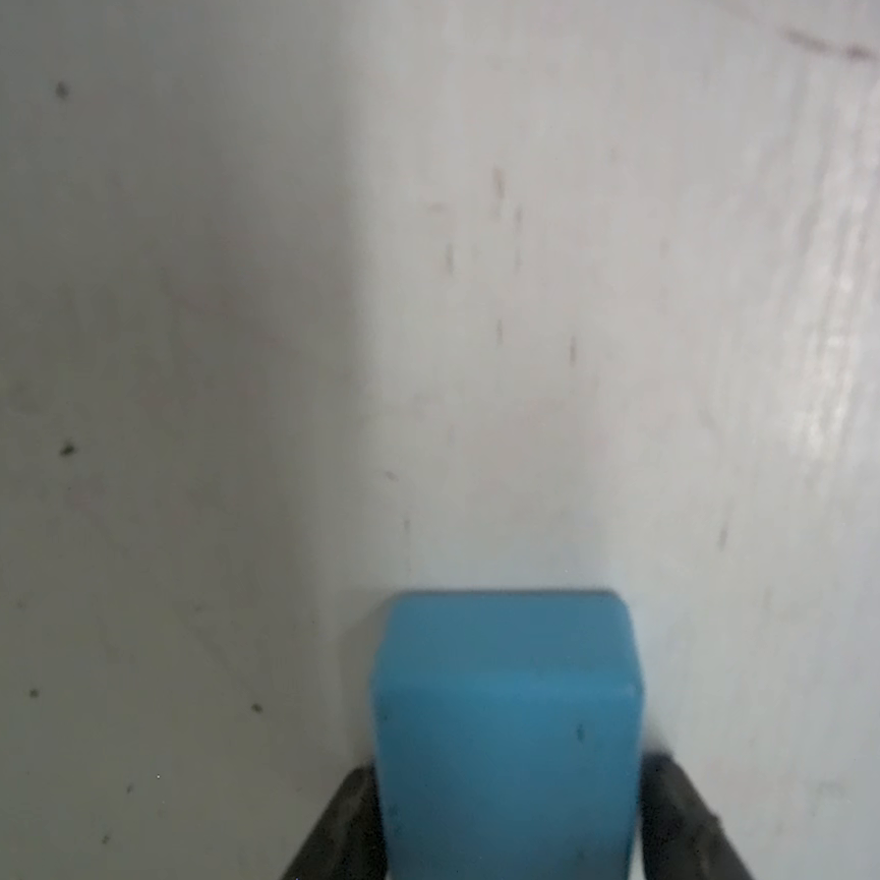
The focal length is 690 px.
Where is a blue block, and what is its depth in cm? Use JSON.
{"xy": [506, 678], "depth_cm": 7.1}
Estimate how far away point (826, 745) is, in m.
0.091
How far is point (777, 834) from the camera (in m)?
0.098
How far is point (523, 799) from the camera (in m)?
0.076
